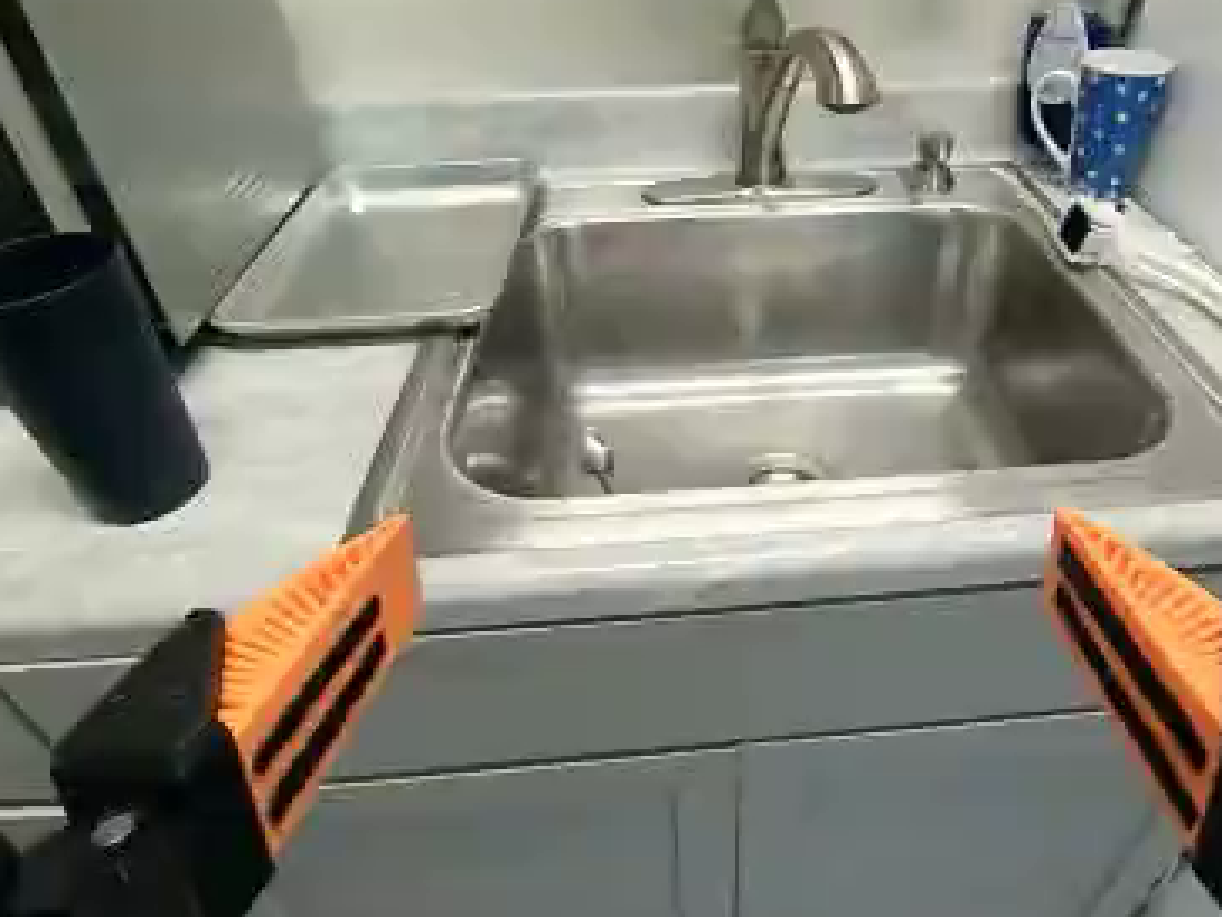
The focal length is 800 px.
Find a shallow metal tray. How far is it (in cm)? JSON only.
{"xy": [387, 250], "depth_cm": 79.2}
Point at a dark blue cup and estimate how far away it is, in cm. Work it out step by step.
Position in the image: (78, 387)
Endpoints: (12, 243), (150, 519)
Apparent span = sqrt((150 - 12)^2 + (519 - 243)^2) = 309 px
True span ≈ 18.4 cm
Depth = focal length * true span / apparent span = 800 * 18.4 / 309 = 47.6 cm
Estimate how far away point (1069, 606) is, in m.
0.17
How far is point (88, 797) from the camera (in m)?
0.10
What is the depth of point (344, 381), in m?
0.63
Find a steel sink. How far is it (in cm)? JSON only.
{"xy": [797, 337], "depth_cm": 93.8}
